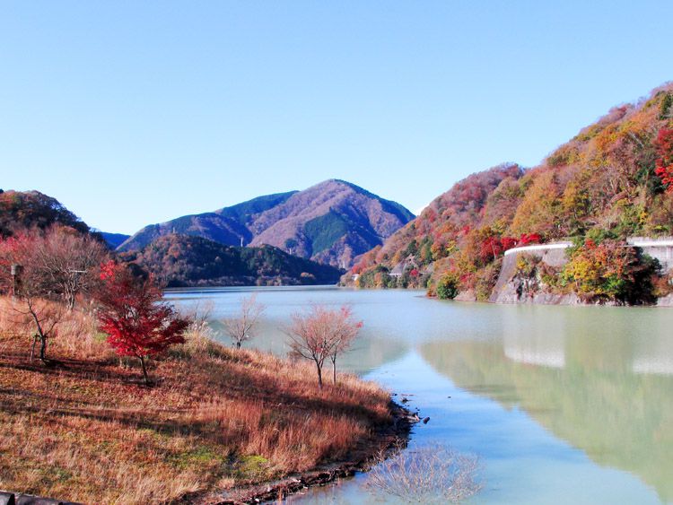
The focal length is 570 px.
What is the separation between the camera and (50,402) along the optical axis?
9672 millimetres

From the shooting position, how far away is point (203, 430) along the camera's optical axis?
9.66 metres

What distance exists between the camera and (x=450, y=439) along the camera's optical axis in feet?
37.9

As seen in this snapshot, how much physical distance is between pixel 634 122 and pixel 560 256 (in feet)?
65.3

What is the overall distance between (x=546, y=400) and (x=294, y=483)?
8882mm

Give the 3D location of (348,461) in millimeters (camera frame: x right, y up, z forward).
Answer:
(214, -3688, 9977)

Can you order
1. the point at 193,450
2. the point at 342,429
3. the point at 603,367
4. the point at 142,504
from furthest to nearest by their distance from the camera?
the point at 603,367, the point at 342,429, the point at 193,450, the point at 142,504

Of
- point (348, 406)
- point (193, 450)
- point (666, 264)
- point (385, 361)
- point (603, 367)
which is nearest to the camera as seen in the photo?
point (193, 450)

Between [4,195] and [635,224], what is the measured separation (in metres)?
60.2

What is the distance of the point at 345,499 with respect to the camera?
829cm

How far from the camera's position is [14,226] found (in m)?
48.6

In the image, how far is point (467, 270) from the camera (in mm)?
69312

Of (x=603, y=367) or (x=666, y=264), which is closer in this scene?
(x=603, y=367)

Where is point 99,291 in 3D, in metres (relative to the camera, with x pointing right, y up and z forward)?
(-5.83, -0.97, 13.89)

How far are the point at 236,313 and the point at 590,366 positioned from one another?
97.6ft

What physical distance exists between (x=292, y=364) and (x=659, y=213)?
129 ft

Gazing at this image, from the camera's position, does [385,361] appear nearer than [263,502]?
No

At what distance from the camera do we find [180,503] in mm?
7469

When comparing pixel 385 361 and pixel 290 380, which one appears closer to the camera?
pixel 290 380

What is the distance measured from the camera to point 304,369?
16953 mm

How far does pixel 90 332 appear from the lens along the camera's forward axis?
1465cm

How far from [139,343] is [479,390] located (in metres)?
9.77

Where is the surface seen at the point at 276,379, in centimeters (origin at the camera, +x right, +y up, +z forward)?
(-150, -320, 1419)
